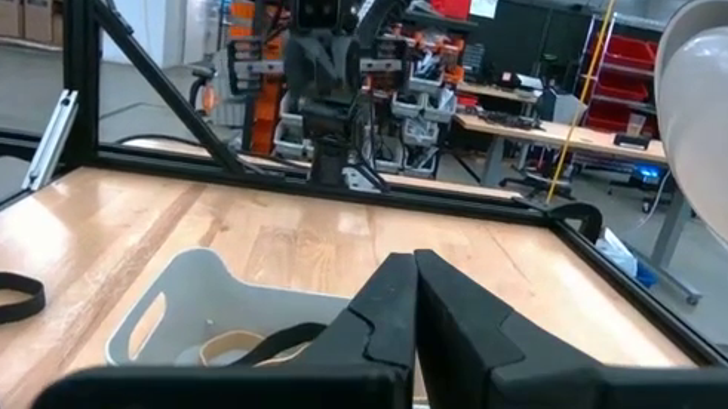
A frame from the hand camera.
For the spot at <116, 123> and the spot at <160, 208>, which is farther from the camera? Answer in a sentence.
Of the spot at <116, 123> and the spot at <160, 208>, the camera is farther from the spot at <116, 123>.

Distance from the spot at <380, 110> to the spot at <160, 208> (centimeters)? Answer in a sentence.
Taking depth into account, the spot at <160, 208> and the spot at <380, 110> are 174.5 cm apart.

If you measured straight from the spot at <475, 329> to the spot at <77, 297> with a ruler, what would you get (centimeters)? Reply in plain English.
Straight-line distance, the spot at <475, 329> to the spot at <77, 297>: 42.0 cm.

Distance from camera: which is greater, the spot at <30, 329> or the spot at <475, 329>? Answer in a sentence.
Measured from the camera, the farther of the spot at <30, 329> and the spot at <475, 329> is the spot at <30, 329>.

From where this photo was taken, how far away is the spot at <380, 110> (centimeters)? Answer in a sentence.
From where the picture was taken, the spot at <380, 110> is about 224.5 cm away.

